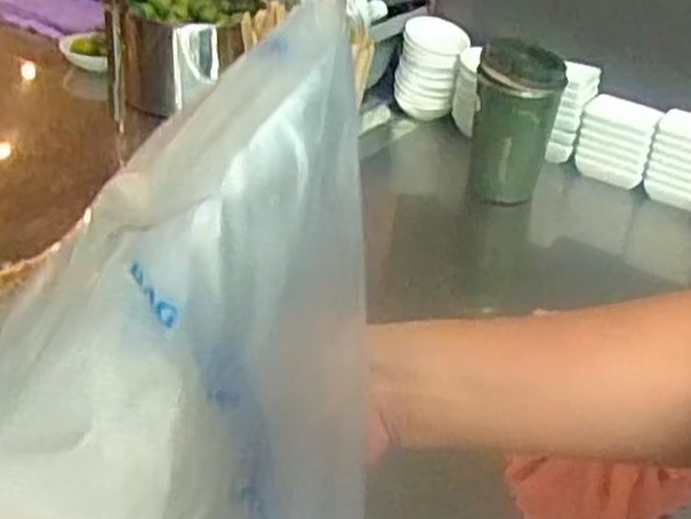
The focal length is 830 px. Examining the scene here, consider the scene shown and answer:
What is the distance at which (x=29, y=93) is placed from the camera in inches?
35.87

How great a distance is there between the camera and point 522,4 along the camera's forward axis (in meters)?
1.090

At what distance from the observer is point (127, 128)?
0.905 m

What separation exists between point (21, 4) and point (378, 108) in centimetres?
43.6

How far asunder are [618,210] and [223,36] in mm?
443

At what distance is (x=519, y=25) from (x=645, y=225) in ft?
1.369

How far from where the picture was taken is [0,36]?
1033 millimetres

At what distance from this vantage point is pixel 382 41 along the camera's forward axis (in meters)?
0.917

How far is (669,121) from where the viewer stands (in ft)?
2.621

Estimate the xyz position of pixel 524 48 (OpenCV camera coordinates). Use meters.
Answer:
(0.171, -0.200, 0.760)

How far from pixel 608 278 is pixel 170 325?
0.790 metres

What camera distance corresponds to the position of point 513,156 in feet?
2.521

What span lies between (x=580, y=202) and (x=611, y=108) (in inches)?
4.31

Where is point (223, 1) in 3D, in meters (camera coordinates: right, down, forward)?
(-0.127, -0.285, 0.947)

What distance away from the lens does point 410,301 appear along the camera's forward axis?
87.2 centimetres

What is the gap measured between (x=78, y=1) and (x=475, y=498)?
81.0 cm

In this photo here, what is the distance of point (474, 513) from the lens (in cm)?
55.0

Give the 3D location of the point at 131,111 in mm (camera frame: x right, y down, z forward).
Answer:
(-207, -152, 896)
